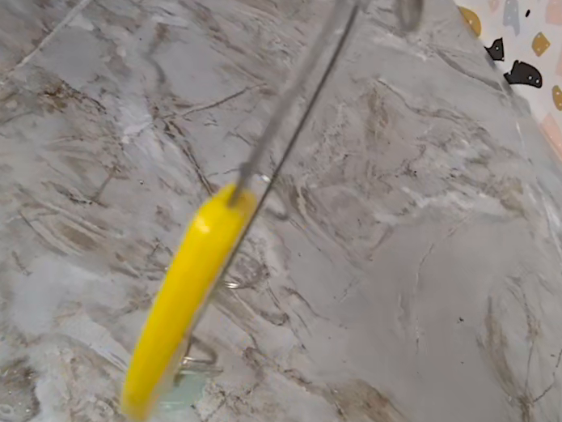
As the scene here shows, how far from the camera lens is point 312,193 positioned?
1.446 feet

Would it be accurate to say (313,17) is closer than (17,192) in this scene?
No

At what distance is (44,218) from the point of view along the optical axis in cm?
36.5

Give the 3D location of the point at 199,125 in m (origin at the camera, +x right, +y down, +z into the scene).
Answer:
(-0.062, -0.059, 0.449)

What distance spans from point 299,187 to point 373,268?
0.085m

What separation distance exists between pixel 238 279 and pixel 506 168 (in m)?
0.310

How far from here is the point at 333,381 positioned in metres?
0.347

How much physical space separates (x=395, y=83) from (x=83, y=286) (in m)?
0.360

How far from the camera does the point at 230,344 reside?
34.5 cm

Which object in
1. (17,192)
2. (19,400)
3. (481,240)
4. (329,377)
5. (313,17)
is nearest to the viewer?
(19,400)

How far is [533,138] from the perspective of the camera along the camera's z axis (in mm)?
571

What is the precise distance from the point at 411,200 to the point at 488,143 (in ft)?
0.451

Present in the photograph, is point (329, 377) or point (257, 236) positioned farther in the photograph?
point (257, 236)

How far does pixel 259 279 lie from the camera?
0.379 meters

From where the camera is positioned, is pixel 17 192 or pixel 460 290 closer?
pixel 17 192

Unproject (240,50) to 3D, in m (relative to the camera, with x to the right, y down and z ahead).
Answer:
(-0.033, -0.131, 0.519)

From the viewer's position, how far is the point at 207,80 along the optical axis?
48.3 cm

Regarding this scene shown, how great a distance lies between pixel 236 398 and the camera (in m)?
0.324

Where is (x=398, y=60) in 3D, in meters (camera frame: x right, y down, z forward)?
(0.125, -0.144, 0.584)

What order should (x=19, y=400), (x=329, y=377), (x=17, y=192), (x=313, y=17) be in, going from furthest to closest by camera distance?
(x=313, y=17), (x=17, y=192), (x=329, y=377), (x=19, y=400)

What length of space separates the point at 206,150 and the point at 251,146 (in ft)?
0.121

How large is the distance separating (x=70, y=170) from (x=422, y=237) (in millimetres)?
268

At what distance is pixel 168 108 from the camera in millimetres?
451
